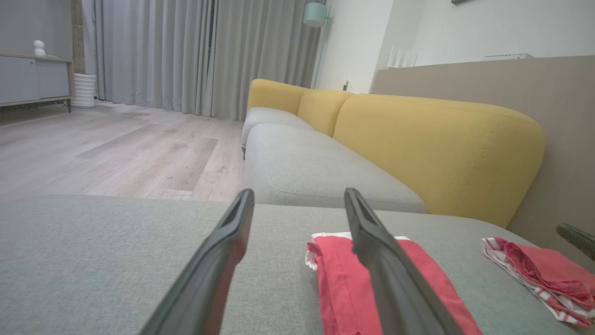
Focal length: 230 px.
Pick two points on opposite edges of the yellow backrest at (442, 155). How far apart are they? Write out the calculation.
Real size ≈ 110.7 cm
Opposite edges: (334, 134), (536, 173)
Size in pixels = √((536 - 334)² + (173 - 134)²) = 206 px
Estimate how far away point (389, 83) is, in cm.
162.5
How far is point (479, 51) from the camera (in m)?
1.256
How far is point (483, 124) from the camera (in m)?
0.670
